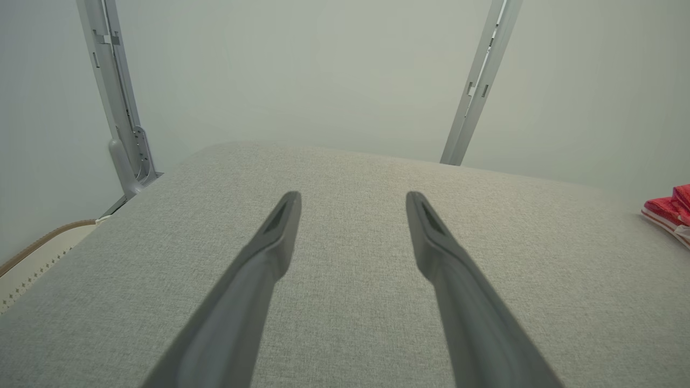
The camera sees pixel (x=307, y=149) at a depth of 513 millimeters.
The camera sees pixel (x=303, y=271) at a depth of 255 millimeters.
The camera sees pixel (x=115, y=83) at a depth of 676 millimeters.
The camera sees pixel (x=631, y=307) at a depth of 259 millimeters.
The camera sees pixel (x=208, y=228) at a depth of 290 millimeters.
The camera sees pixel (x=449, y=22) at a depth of 653 millimeters.
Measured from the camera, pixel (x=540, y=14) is 640 millimeters away.
